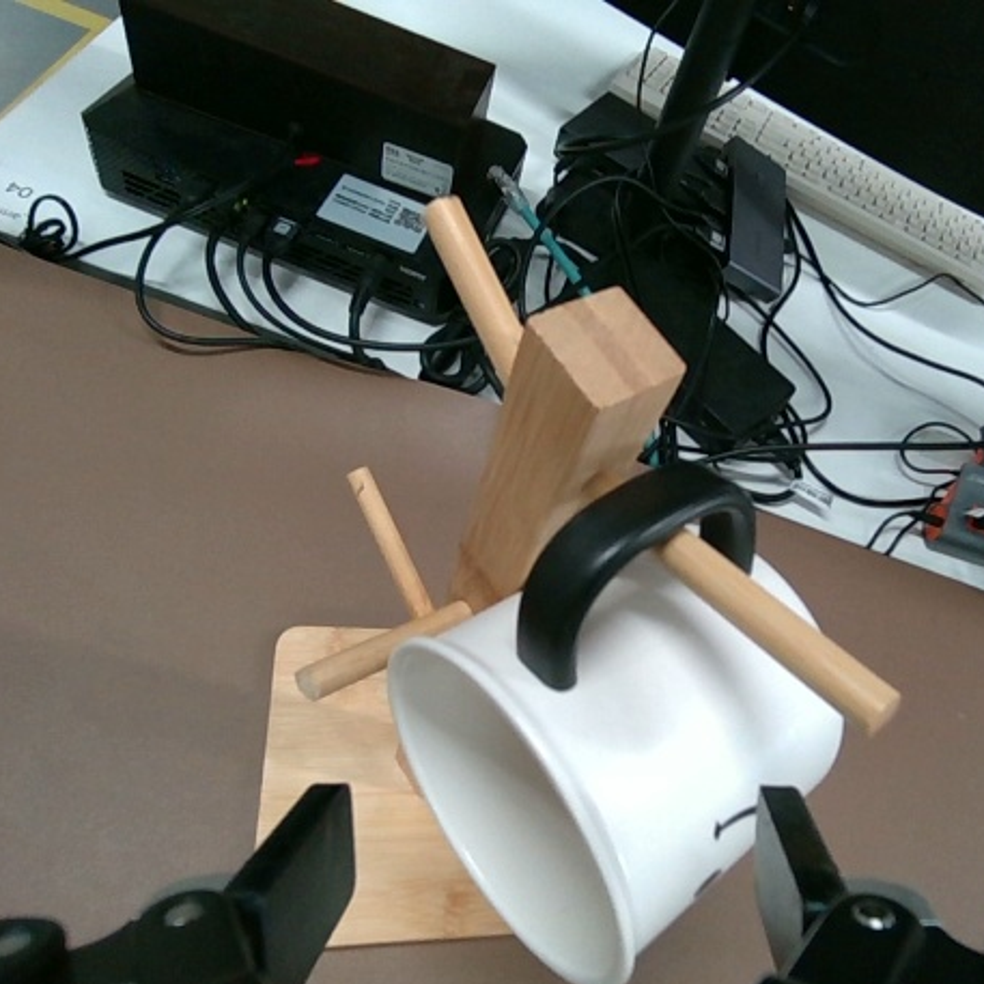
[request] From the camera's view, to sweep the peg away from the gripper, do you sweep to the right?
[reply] yes
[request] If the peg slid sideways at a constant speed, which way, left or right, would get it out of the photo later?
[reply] left
